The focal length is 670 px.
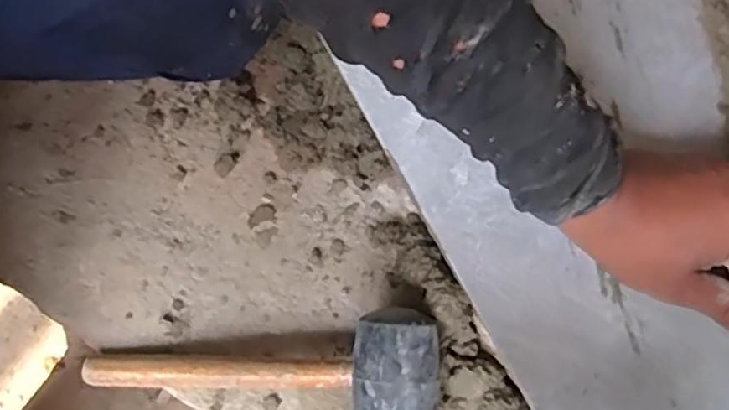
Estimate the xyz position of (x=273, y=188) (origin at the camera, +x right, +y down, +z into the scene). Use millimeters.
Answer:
(-85, -15, 625)

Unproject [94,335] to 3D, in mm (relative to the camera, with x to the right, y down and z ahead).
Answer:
(-238, 115, 588)

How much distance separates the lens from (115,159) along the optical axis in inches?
25.04

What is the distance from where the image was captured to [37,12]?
1.522 ft

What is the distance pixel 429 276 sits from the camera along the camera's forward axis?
550 millimetres

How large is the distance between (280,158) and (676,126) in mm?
348

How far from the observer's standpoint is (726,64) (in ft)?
1.392

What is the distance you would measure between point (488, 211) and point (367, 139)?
21.7cm

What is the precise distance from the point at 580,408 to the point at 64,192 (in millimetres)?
489

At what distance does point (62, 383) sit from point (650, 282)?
2.140ft

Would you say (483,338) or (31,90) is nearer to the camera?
(483,338)

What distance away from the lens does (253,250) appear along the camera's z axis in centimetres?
61.2

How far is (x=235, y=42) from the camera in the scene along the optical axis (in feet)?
1.845

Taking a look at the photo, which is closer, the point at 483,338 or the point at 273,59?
the point at 483,338

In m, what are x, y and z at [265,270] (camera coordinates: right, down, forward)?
(-0.090, 0.060, 0.607)

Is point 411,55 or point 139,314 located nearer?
point 411,55

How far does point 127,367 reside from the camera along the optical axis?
0.562 metres

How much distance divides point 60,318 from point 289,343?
0.672ft

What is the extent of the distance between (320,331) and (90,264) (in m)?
0.217

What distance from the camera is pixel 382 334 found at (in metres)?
0.514

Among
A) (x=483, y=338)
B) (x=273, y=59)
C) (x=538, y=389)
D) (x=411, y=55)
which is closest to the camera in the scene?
(x=411, y=55)

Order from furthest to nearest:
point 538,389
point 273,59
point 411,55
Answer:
1. point 273,59
2. point 538,389
3. point 411,55

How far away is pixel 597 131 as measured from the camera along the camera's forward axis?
322 millimetres
